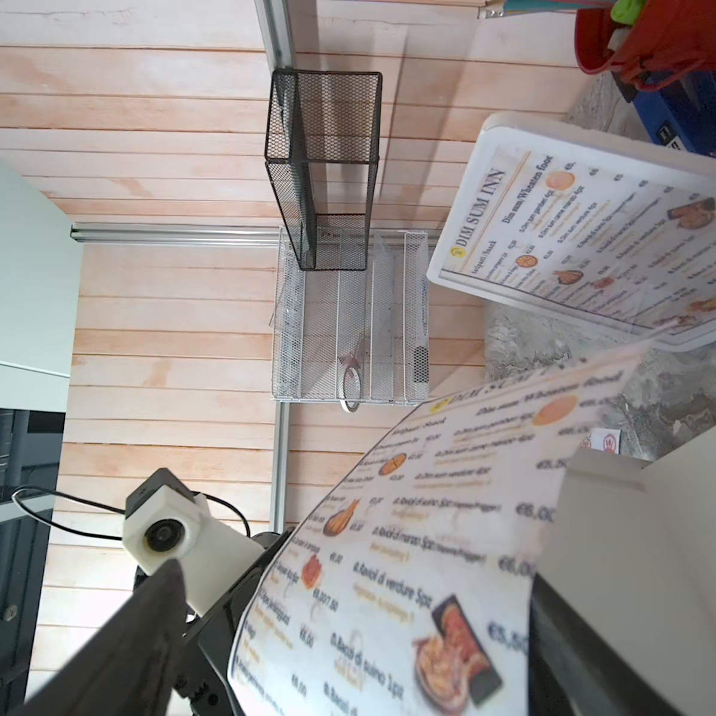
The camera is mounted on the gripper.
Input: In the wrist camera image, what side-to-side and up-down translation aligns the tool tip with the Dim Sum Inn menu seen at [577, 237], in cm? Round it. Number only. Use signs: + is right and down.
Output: [14, -4]
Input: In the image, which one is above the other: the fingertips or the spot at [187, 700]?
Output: the fingertips
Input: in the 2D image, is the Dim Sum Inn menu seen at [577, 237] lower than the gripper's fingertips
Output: no
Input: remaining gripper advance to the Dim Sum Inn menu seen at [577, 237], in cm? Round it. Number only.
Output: 20
